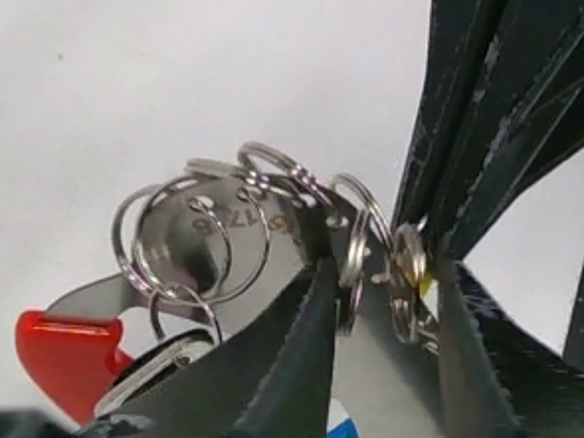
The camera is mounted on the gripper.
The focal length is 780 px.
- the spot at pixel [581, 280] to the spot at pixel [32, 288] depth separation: 63 mm.
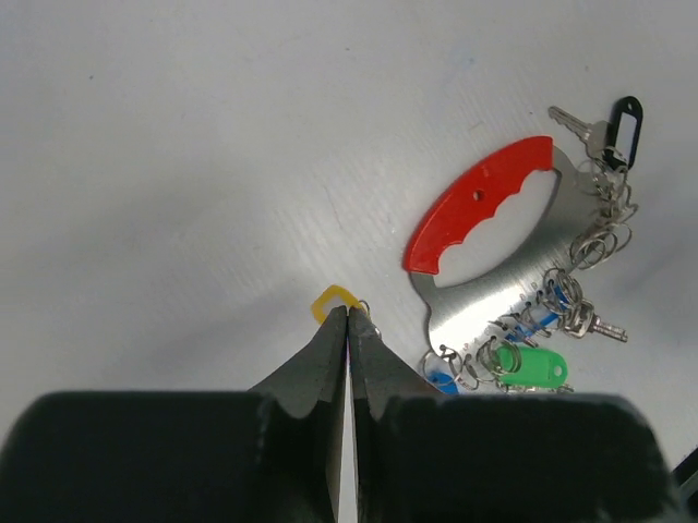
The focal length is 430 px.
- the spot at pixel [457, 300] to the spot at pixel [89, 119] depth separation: 47 mm.
